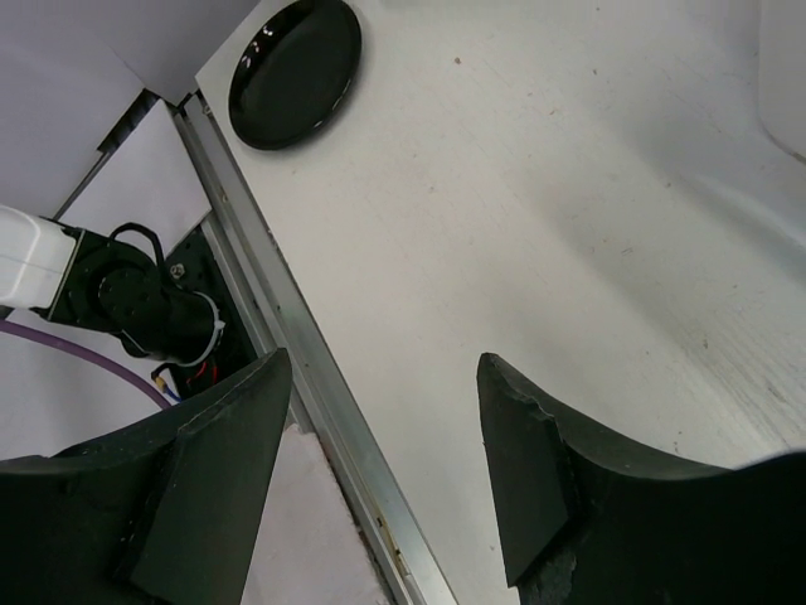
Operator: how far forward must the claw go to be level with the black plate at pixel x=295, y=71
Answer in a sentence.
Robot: The along-axis distance from the fingertips to the black plate at pixel x=295, y=71 works out to 0.374 metres.
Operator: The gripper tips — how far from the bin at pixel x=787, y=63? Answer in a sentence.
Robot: The gap between the jaw tips and the bin at pixel x=787, y=63 is about 0.205 metres.
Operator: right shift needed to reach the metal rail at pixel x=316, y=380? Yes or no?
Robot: no
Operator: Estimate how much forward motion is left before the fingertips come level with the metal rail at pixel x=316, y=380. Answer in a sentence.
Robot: The metal rail at pixel x=316, y=380 lies ahead of the gripper tips, along the gripper axis, by 0.118 metres.
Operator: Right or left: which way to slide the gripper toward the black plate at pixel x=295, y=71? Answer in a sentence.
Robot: The lateral correction needed for the black plate at pixel x=295, y=71 is to the left.
